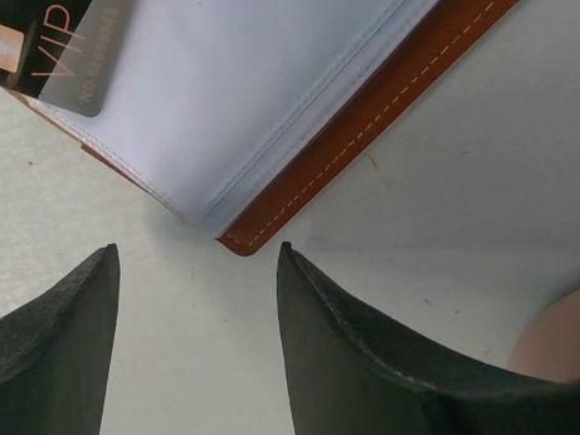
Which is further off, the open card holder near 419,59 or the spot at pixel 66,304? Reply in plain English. Comparing the open card holder near 419,59 with the spot at pixel 66,304, the object at greater depth is the open card holder near 419,59.
